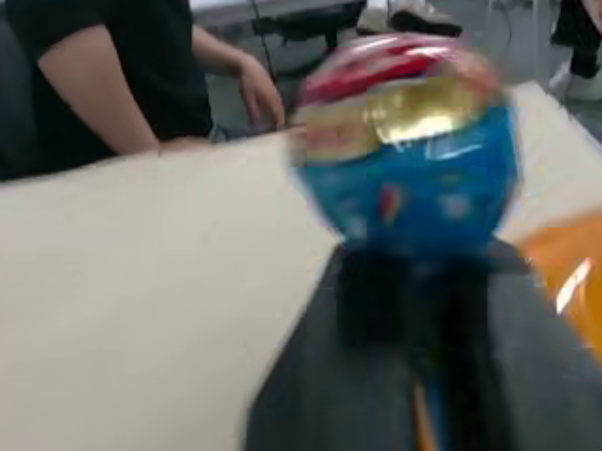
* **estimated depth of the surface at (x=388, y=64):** 87 mm
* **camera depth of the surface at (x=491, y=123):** 85 mm
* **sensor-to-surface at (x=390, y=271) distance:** 81 mm
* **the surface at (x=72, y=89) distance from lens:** 983 mm
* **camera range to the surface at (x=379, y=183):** 81 mm
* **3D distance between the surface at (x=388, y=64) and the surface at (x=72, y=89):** 958 mm
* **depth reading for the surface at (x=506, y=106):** 89 mm
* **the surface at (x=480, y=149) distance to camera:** 81 mm
